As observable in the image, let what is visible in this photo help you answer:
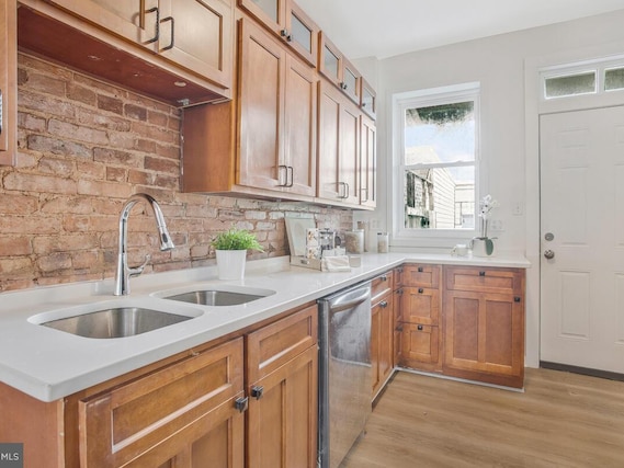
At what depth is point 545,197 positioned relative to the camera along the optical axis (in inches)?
126

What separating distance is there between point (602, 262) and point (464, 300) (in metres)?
1.16

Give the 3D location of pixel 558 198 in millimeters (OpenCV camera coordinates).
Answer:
(1948, -277, 3150)

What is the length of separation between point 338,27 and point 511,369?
2.85 meters

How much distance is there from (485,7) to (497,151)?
1.10 meters

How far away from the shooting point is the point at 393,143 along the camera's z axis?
3.76m

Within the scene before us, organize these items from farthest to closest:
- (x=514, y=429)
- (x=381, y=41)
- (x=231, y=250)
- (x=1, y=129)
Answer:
(x=381, y=41) → (x=514, y=429) → (x=231, y=250) → (x=1, y=129)

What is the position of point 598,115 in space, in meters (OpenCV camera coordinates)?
(2.17, -0.90, 3.04)

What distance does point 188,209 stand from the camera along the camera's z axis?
1848 millimetres

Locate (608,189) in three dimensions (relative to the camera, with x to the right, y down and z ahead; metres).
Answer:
(2.22, -0.34, 3.01)

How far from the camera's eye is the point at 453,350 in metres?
2.87

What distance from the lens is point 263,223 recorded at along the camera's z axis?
2420 millimetres

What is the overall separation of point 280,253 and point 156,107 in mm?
1225

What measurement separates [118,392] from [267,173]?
128 cm

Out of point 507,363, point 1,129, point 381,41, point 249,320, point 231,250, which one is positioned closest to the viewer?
point 1,129

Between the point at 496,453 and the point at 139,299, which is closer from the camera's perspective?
the point at 139,299

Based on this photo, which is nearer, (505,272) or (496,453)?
(496,453)

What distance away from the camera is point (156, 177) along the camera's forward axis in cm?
169

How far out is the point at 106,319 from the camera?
1277 millimetres

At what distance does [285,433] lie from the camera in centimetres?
137

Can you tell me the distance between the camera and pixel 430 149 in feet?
12.1

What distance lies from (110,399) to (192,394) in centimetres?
25

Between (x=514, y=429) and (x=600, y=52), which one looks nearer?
(x=514, y=429)
